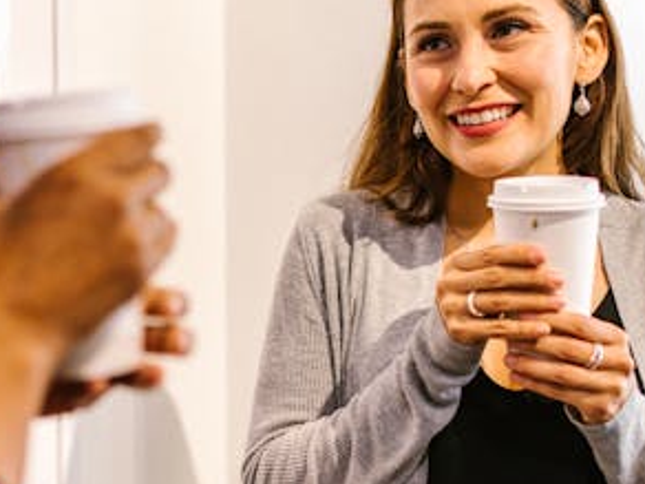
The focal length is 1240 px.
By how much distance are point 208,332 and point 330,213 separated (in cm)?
89

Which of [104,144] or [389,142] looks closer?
[104,144]

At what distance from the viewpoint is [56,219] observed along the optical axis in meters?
0.54

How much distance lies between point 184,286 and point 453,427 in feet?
3.19

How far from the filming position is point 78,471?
206 cm

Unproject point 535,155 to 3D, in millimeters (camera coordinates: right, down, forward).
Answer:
(244, -99, 1461)

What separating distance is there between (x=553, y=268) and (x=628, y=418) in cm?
19

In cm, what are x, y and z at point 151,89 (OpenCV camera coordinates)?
(-31, -27, 220)

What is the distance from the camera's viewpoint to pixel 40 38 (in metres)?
1.97

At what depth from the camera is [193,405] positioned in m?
2.29

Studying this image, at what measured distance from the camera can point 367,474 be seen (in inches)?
50.9

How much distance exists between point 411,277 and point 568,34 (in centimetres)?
34

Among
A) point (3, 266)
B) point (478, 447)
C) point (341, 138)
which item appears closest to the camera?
point (3, 266)

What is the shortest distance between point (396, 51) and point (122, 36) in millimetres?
737

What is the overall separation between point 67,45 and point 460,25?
830 millimetres

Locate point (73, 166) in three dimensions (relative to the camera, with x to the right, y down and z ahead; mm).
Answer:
(-113, -34, 552)

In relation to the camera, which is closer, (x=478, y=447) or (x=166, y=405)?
(x=478, y=447)

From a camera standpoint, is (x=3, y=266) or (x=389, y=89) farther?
(x=389, y=89)

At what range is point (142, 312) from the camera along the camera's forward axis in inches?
25.7

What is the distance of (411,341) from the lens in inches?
50.6

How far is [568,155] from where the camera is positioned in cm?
160

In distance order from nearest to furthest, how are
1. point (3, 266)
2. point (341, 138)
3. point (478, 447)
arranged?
point (3, 266)
point (478, 447)
point (341, 138)

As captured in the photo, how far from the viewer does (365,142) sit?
1.61 metres
